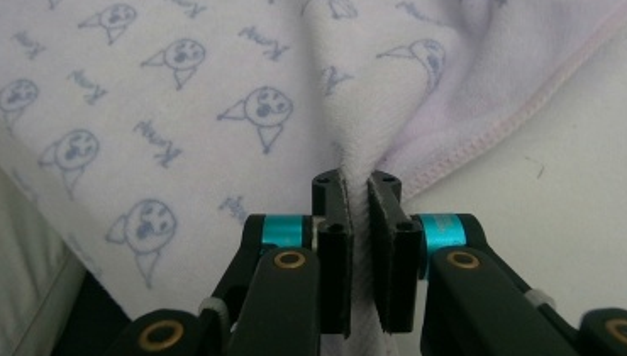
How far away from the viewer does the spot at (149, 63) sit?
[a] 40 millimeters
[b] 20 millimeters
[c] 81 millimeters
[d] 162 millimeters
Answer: d
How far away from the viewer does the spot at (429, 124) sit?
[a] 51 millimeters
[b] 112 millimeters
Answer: b
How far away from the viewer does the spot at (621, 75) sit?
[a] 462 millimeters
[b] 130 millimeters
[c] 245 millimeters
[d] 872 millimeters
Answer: b
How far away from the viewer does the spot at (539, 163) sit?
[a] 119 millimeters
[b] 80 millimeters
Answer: a
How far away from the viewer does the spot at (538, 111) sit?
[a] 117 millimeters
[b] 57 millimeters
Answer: a
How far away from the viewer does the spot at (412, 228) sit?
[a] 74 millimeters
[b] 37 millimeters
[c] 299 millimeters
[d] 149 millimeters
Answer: a
